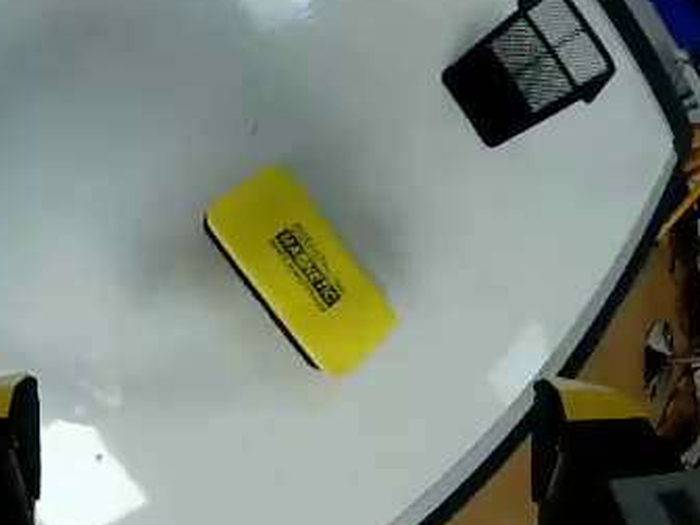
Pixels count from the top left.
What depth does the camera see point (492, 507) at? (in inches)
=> Approx. 13.8in.
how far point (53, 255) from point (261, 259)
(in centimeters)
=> Approx. 11.2cm.
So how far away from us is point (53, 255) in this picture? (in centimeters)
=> Approx. 19.1cm.
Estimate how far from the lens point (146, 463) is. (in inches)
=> Approx. 7.8in.
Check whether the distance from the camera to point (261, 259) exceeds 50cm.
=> No.
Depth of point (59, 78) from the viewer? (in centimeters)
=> Approx. 19.8cm.
